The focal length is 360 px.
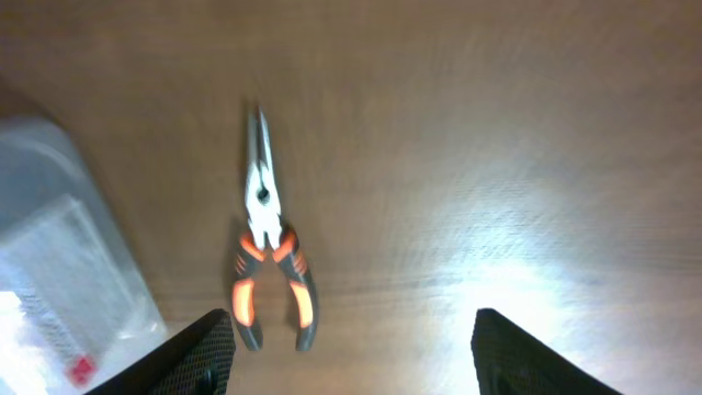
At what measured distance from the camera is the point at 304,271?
0.22 m

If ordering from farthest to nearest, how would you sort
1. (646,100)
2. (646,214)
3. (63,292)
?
(646,214)
(646,100)
(63,292)

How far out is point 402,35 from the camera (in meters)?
0.18

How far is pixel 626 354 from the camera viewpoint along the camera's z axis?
0.27 m

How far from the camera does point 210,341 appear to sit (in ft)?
0.27

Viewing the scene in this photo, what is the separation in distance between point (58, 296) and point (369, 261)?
16.6 cm

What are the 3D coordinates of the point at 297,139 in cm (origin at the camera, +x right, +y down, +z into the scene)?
(-2.8, -3.2, 20.3)

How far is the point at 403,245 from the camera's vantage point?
231 millimetres

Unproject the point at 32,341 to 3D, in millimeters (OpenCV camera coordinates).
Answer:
(-134, 62, 150)

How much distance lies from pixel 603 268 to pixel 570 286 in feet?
0.08

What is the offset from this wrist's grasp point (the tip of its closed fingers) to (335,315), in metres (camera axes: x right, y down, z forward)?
(-0.009, 0.051, 0.161)

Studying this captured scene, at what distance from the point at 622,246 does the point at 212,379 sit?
0.26 m

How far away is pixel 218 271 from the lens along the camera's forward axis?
241 mm

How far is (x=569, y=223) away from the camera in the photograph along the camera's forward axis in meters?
0.22

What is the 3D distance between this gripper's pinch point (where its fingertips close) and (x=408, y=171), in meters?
0.13

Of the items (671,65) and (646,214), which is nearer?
(671,65)

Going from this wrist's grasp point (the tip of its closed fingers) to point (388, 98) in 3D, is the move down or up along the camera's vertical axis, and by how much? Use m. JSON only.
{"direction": "up", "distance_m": 0.088}

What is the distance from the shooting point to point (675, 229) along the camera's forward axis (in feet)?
0.73

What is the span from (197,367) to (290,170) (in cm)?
14.4

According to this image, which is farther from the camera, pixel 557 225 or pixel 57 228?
pixel 557 225

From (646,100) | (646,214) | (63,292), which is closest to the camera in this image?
(63,292)

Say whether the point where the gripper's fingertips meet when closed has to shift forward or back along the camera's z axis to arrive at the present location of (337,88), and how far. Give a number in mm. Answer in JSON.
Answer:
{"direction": "forward", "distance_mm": 96}

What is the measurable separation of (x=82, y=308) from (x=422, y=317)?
0.21 m

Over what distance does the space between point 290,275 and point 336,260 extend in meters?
0.03

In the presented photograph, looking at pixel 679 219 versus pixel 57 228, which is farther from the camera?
pixel 679 219

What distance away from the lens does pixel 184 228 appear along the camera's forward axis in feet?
0.74

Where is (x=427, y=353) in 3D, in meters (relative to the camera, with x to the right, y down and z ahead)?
(0.061, 0.120, 0.270)
